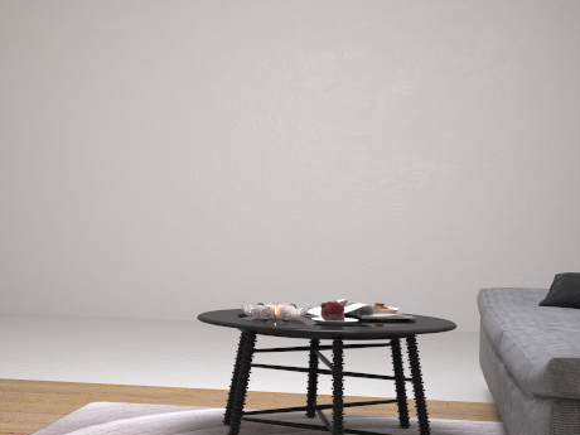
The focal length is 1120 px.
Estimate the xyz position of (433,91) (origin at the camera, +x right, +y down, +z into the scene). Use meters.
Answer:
(1.13, -1.00, 8.81)

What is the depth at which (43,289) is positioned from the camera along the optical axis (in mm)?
9158

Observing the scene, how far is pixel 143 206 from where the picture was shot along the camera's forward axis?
907 cm

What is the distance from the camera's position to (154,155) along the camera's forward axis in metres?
9.06

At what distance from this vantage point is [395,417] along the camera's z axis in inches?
179

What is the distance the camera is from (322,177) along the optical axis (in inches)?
351

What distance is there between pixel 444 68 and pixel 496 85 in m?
0.42

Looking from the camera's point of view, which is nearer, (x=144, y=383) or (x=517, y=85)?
(x=144, y=383)

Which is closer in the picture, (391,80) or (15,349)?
(15,349)

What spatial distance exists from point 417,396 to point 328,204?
16.4 feet

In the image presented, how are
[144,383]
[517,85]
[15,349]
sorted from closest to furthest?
[144,383]
[15,349]
[517,85]

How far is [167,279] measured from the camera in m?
9.04

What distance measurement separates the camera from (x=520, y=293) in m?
5.35

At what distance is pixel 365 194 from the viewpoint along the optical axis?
8861 millimetres

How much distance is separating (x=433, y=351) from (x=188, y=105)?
3045mm

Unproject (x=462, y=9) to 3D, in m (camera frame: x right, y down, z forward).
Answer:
(1.35, -1.64, 8.79)

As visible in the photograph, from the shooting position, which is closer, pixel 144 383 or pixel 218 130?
pixel 144 383

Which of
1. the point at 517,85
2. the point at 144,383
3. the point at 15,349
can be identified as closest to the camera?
the point at 144,383

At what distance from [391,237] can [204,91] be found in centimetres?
191

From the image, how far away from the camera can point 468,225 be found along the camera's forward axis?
8765 millimetres

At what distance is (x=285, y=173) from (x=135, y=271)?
1.46 m

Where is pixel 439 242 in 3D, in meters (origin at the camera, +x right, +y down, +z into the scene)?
(1.17, 0.20, 8.79)

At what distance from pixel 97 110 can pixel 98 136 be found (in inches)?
8.6
